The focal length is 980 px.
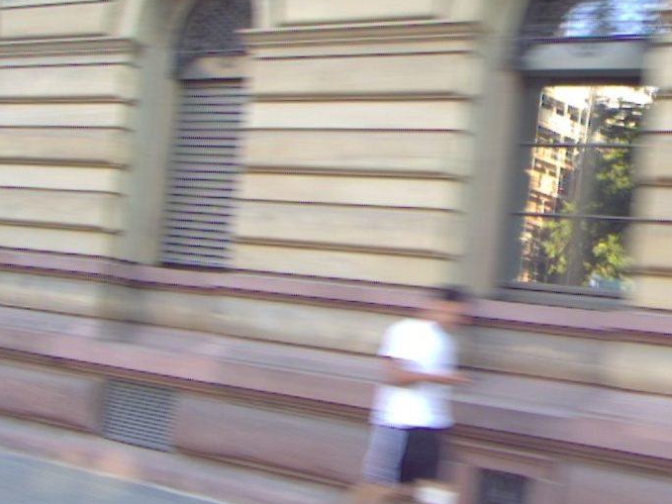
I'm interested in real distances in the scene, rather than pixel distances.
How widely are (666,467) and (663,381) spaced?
1.68 feet

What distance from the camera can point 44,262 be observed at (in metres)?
9.33

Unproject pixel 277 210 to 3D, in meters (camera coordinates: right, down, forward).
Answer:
(-0.41, -0.29, 7.86)

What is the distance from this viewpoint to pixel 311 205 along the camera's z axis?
7.72m

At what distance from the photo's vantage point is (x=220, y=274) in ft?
29.2

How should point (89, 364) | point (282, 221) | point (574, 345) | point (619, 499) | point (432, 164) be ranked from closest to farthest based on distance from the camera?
point (619, 499)
point (574, 345)
point (432, 164)
point (282, 221)
point (89, 364)

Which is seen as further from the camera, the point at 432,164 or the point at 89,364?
the point at 89,364

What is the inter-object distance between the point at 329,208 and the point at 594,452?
9.29 feet

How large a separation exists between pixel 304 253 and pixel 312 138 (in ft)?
2.76

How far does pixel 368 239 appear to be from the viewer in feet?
23.8

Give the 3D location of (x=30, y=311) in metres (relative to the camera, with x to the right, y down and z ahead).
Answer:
(-2.67, 0.55, 9.54)

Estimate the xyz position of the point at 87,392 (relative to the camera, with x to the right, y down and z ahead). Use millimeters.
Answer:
(-2029, 1155, 8689)

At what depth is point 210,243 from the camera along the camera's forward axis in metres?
9.01

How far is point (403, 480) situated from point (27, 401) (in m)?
4.36

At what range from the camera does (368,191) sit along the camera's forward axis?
737 cm

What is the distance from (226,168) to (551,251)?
10.8ft

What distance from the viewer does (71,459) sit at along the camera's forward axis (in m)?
8.62

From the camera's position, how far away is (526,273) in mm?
7725

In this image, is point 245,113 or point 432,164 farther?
point 245,113

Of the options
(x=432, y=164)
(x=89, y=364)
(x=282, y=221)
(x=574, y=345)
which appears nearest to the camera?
(x=574, y=345)

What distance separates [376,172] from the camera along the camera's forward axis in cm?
732

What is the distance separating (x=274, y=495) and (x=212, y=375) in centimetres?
106

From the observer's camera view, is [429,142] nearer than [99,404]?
Yes
